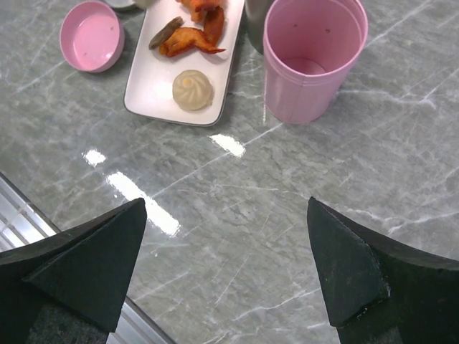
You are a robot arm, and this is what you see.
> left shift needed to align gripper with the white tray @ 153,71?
yes
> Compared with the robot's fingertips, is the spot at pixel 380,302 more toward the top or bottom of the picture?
The spot at pixel 380,302 is closer to the bottom edge than the robot's fingertips.
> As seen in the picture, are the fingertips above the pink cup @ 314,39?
No.
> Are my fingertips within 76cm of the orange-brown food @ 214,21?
yes
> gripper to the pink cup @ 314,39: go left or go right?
Right, that's it.
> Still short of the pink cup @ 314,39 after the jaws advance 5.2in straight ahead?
yes
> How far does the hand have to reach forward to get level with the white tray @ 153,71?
32.8cm along the approach axis.
